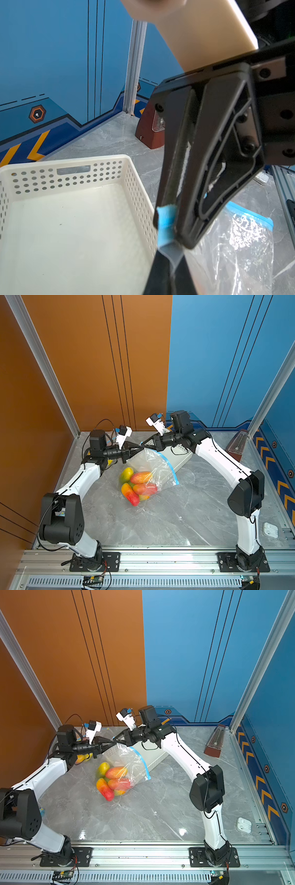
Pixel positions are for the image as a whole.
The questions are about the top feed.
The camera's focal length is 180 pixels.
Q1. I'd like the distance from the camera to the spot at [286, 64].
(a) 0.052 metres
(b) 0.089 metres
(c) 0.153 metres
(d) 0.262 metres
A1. (b)

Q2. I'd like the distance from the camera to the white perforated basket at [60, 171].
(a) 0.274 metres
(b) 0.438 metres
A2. (b)

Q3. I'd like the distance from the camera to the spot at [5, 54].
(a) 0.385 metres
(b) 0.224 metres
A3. (a)

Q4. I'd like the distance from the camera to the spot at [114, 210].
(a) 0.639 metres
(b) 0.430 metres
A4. (b)

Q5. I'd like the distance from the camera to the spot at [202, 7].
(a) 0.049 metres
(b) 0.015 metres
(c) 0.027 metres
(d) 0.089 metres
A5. (d)

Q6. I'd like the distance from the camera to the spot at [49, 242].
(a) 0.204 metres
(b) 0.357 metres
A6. (b)

